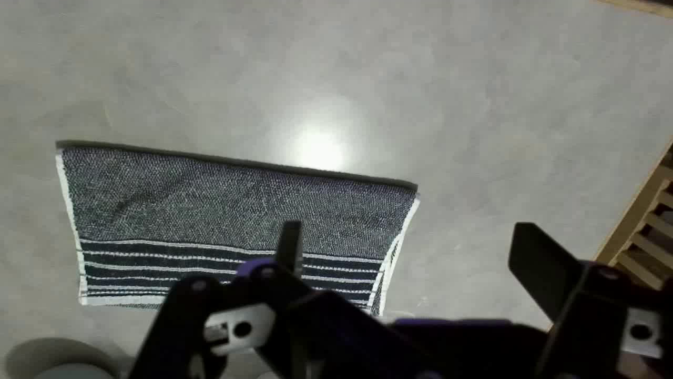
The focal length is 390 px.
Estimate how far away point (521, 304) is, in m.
0.659
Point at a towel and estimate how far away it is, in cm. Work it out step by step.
Pixel: (231, 200)
Edge pixels: (70, 222), (399, 249)
Apparent size = √((399 − 70)² + (249 − 222)²) = 330 px
Actual size ≈ 41.8 cm
Depth = focal length × actual size / apparent size = 390 × 41.8 / 330 = 49.4 cm
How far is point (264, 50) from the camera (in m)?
0.399
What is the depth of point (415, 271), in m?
0.587
